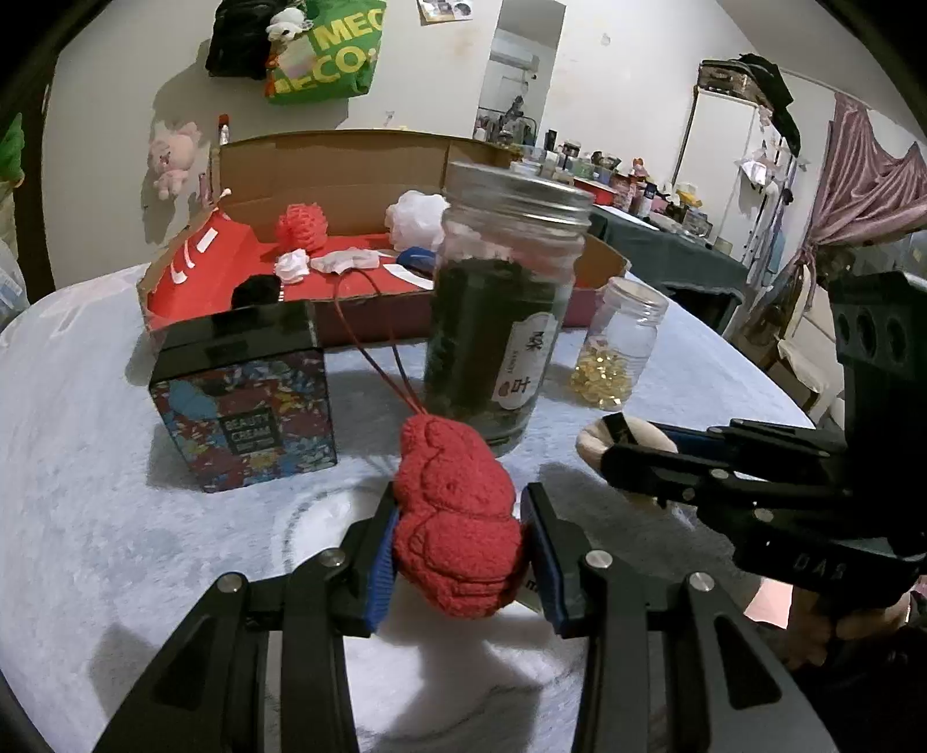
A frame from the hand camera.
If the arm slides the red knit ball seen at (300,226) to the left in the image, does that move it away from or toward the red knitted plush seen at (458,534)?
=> away from
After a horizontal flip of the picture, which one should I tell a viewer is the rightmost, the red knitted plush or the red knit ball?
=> the red knit ball
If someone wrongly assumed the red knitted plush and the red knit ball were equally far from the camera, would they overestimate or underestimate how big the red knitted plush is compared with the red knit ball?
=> overestimate
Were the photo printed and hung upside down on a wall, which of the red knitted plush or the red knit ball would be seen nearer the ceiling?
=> the red knitted plush
